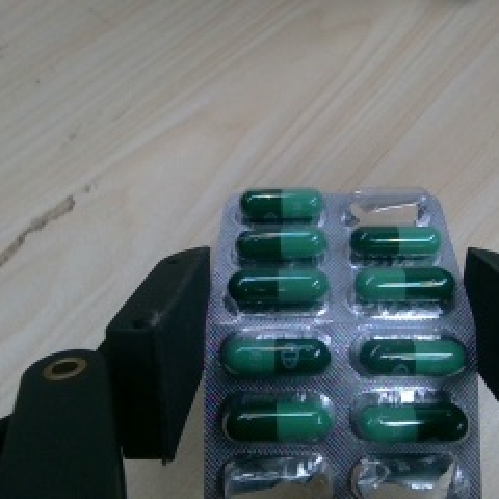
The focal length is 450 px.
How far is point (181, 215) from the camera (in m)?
0.162
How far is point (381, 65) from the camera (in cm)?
19.5
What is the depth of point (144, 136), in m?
0.174
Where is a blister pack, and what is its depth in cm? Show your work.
Pixel: (342, 358)
Opposite edges: (206, 344), (475, 344)
Size in the image = 475 - 206 = 269 px
Real size ~ 5.1 cm
Distance = focal length * real size / size in the image = 450 * 5.1 / 269 = 8.5 cm
